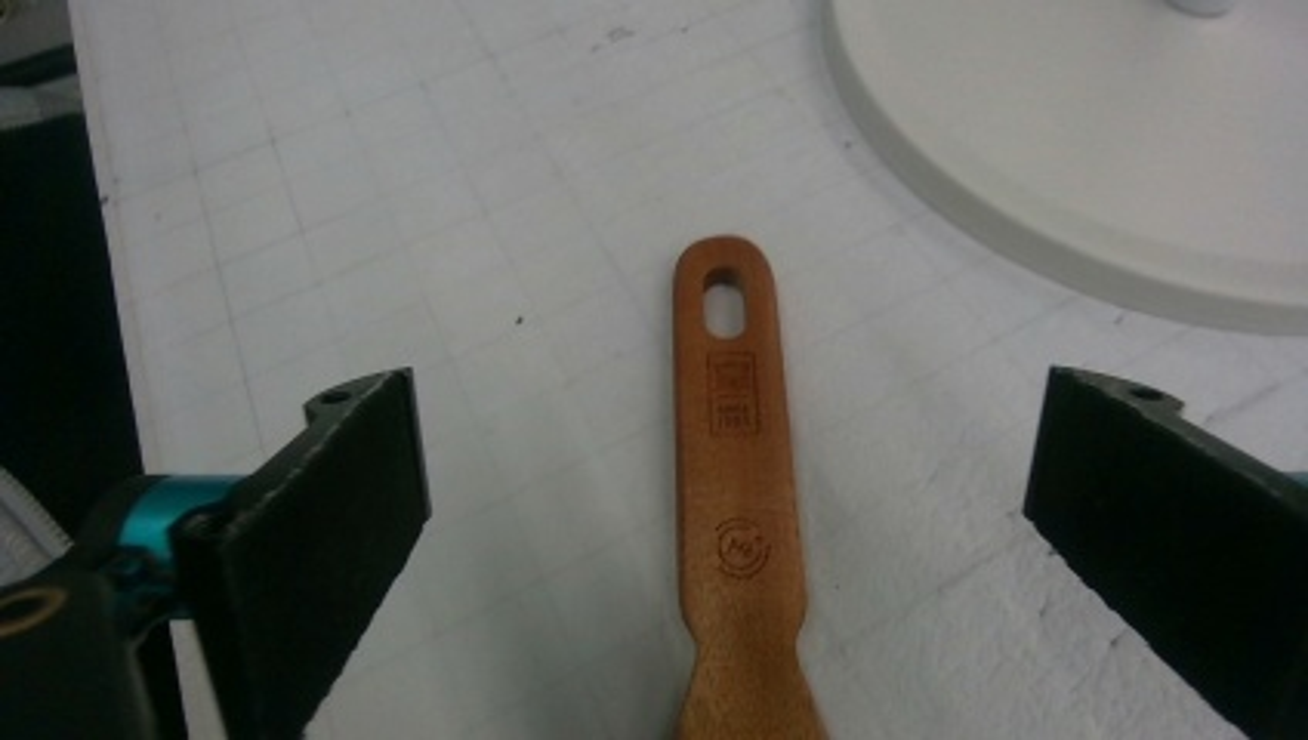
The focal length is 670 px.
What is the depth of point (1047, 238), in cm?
15.7
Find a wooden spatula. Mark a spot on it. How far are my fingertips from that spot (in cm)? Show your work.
Where the fingertips would meet: at (706, 408), depth ≈ 11.2 cm
Wooden spatula: at (738, 522), depth ≈ 13.4 cm
Ahead = object depth - fingertip depth = 13.4 - 11.2 = 2.2 cm
Right of the fingertips ≈ 0.8 cm
Down from the fingertips ≈ 2.4 cm
Distance = sqrt(ahead^2 + right^2 + down^2) = sqrt(2.2^2 + 0.8^2 + 2.4^2) = 3.4 cm
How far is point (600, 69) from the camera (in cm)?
20.5
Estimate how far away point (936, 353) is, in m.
0.155
